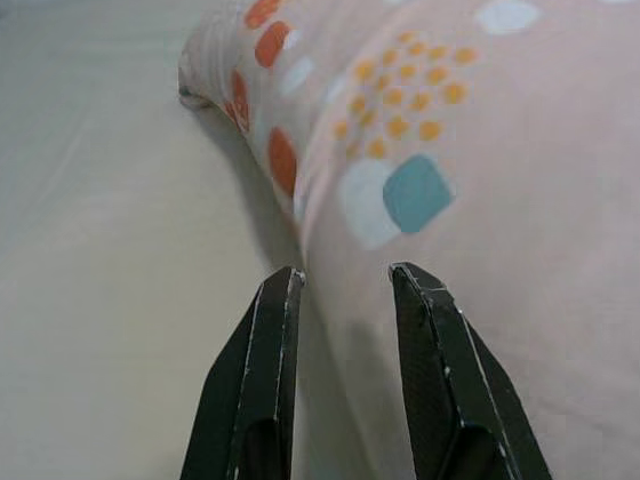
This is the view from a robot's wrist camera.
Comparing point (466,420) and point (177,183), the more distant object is point (177,183).
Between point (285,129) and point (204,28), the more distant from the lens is point (204,28).
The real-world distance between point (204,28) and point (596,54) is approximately 313 millimeters.
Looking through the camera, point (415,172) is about 165 millimeters away.
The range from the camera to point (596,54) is 153 millimeters.
